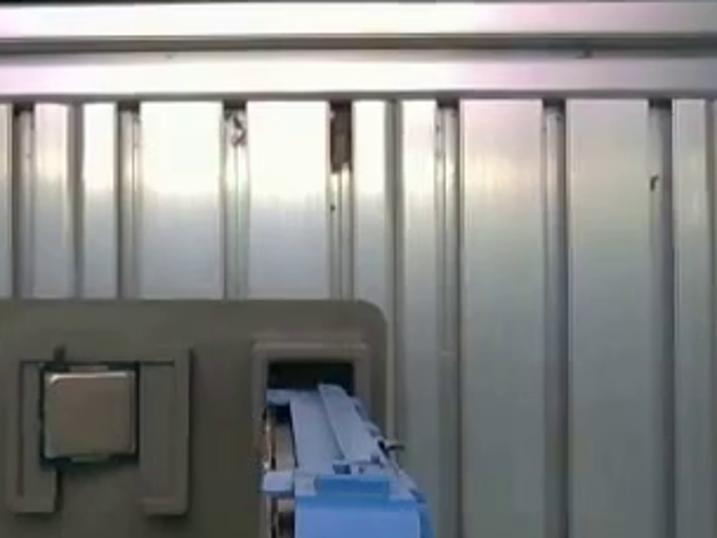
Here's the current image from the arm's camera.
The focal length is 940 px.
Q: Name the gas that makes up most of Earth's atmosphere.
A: Nitrogen
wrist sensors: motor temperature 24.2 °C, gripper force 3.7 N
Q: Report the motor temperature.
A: The motor temperature is 24.2 °C.
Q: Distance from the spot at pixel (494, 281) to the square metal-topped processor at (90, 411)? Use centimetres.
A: 15.6 cm
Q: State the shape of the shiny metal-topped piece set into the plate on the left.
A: Square with slightly rounded corners
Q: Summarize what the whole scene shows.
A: A grey-brown plate lies on a grooved, silvery metal surface. A square metal-topped chip sits in a recess on the plate's left, and a blue mechanical-looking part extends up from the bottom edge over a dark opening on its right.
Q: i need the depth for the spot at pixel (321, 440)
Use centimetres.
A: 18.3 cm
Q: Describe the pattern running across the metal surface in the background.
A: It has parallel straight grooves, most of them running up and down between flat, shiny strips.
